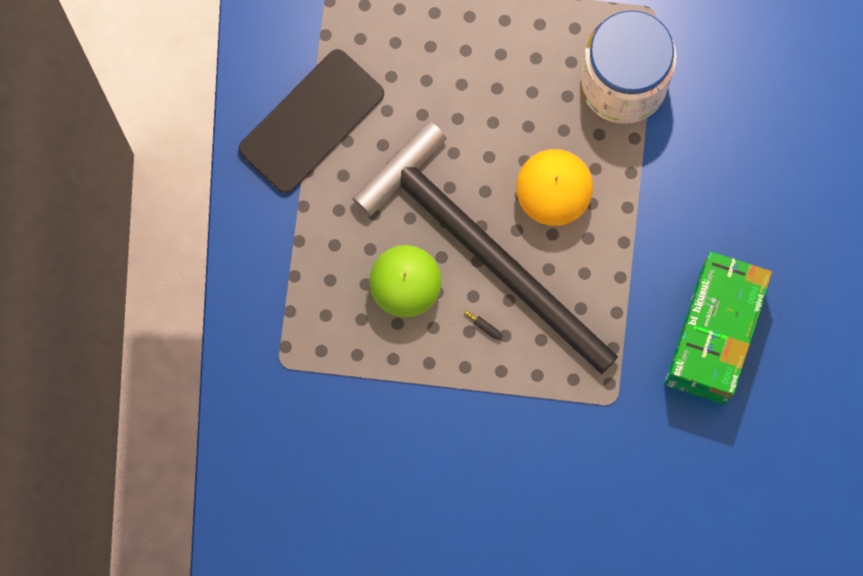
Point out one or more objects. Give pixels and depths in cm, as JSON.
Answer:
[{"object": "box", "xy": [718, 328], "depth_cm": 243.0}, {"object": "jar", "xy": [627, 67], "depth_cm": 243.0}]

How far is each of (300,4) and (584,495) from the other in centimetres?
57.9

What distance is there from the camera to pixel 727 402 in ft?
8.10

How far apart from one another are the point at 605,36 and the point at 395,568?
558 mm

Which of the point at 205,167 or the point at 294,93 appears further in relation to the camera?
the point at 205,167

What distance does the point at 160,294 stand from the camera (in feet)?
11.01

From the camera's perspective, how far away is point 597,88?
2457 mm

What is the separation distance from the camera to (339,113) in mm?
2534

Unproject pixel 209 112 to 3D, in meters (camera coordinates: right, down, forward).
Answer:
(-0.301, -0.239, 3.402)

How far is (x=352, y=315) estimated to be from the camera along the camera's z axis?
2503mm

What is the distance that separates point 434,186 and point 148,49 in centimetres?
101.7

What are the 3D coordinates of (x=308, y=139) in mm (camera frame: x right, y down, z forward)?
(-124, -149, 2528)

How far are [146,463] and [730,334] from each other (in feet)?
3.68

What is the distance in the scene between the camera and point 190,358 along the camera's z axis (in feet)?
10.95

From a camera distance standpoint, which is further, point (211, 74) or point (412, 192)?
point (211, 74)

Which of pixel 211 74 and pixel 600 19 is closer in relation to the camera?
pixel 600 19

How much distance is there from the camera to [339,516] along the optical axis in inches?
97.12

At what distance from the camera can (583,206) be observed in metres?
2.47
